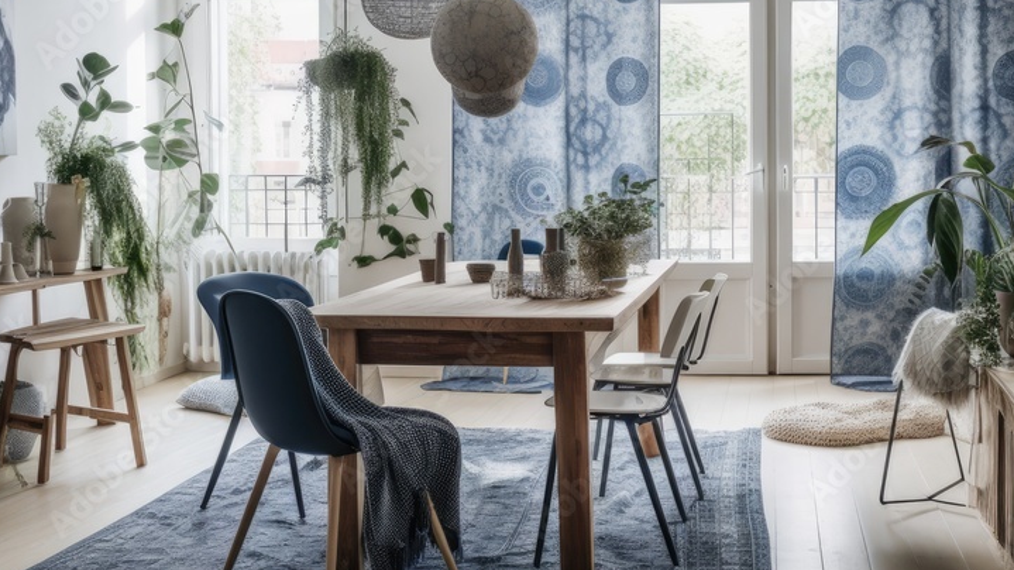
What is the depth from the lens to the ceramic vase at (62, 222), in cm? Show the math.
Opposite edges: (66, 183), (61, 275)
Actual size across the line of sight ~ 37.6 cm
Size in the image = sqrt((66 - 61)**2 + (275 - 183)**2) = 92 px
Focal length ~ 1260 px
Distance = focal length * actual size / size in the image = 1260 * 37.6 / 92 = 515.0 cm
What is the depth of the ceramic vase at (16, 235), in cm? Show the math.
Opposite edges: (28, 195), (28, 270)
Actual size across the line of sight ~ 30.0 cm
Size in the image = 270 - 195 = 75 px
Distance = focal length * actual size / size in the image = 1260 * 30.0 / 75 = 504.0 cm
